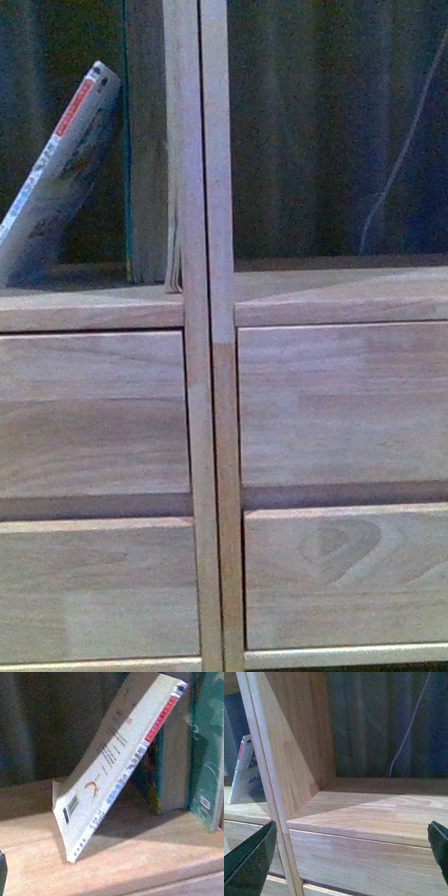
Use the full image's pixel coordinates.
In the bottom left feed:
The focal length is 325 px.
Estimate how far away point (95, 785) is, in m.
0.350
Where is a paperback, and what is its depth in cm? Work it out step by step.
Position in the image: (117, 760)
Edge pixels: (59, 829), (160, 673)
Apparent size = √((160 − 59)² + (829 − 673)²) = 186 px
Real size ≈ 20.4 cm
Depth = focal length × real size / apparent size = 325 × 20.4 / 186 = 35.6 cm
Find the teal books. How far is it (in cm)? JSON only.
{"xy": [211, 743], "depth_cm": 33.5}
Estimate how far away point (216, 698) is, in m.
0.313
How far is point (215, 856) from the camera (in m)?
0.325
